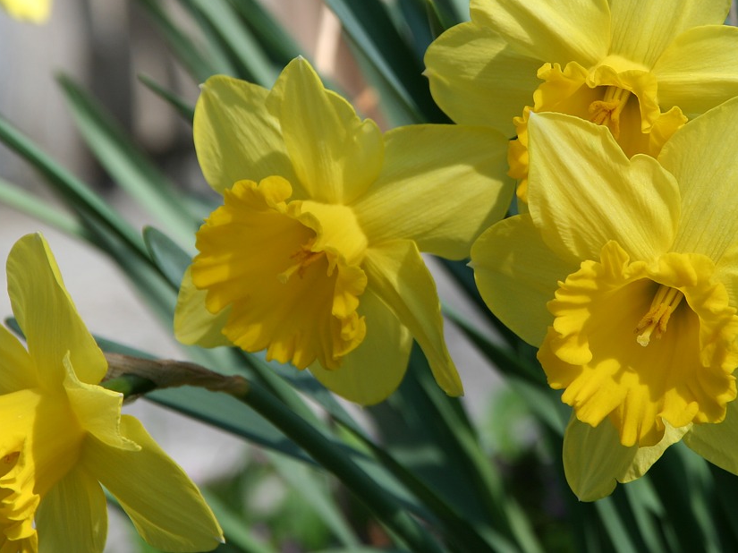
What depth does the camera see pixel [546, 142] at?
(A) 4.0 inches
(B) 11.5 inches
(C) 2.4 inches
(D) 6.8 inches
-> B
What depth does the camera see pixel [643, 31] at?
(A) 7.1 inches
(B) 23.2 inches
(C) 41.9 inches
(D) 12.9 inches
-> D
What depth does the camera see the flower center at [649, 356] at?
(A) 27.2 inches
(B) 58.2 inches
(C) 12.7 inches
(D) 124.7 inches
-> C
What depth does the camera see pixel [659, 210] at?
(A) 12.0 inches
(B) 1.6 inches
(C) 6.1 inches
(D) 3.2 inches
-> A
What depth does the camera see pixel [527, 7] at?
(A) 7.6 inches
(B) 12.6 inches
-> B
Next, the distance between pixel [546, 142] and the flower center at [649, 356].
(A) 9.8 inches
(B) 1.1 inches
(C) 2.3 inches
(D) 4.8 inches
-> C
